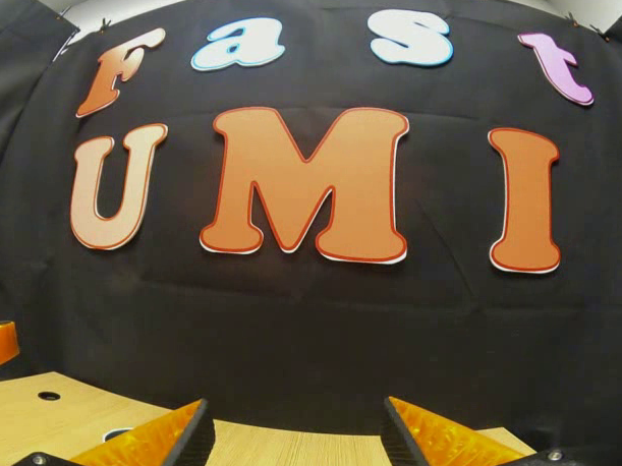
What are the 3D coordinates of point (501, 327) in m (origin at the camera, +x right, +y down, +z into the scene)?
(0.317, 0.166, 0.452)

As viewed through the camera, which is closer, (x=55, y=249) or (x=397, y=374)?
(x=397, y=374)

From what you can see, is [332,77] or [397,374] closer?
[397,374]

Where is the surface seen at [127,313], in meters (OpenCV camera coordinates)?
(-0.372, 0.179, 0.570)

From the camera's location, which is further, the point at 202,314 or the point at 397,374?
the point at 202,314

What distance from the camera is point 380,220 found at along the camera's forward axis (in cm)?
50.1

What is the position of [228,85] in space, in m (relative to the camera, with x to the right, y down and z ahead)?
(-0.165, -0.353, 0.604)

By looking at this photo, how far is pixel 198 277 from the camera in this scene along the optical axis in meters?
0.55

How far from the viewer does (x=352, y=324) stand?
0.50 m

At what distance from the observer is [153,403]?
0.54m

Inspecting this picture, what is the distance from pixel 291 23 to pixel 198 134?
0.39m

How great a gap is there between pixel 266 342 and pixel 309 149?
14.90 inches

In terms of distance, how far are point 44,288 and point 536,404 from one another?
1.15 m

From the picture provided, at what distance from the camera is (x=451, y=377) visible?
1.511 feet

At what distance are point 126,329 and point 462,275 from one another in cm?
64.2

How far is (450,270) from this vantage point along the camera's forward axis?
18.75 inches

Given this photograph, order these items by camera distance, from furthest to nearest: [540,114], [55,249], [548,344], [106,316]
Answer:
[55,249] → [106,316] → [540,114] → [548,344]

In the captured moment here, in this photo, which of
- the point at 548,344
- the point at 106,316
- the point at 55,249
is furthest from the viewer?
the point at 55,249

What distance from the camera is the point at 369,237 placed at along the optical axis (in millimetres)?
502

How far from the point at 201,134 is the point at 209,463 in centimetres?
65.1

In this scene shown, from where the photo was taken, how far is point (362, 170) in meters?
0.52

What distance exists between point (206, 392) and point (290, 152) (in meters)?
0.52

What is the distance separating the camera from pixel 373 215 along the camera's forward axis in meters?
0.50
